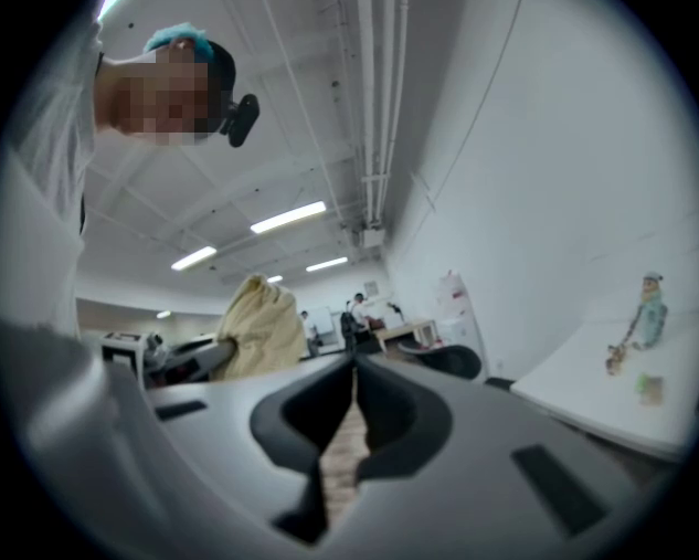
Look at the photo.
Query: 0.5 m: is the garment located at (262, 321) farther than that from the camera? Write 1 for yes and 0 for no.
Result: 0
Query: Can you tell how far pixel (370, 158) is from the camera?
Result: Close to 1.6 m.
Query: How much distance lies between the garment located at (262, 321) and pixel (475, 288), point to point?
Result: roughly 1.8 m
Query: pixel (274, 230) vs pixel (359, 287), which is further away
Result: It would be pixel (359, 287).
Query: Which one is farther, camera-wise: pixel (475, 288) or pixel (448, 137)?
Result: Pixel (475, 288), I'd say.
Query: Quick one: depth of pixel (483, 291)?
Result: Looks like 1.3 m.
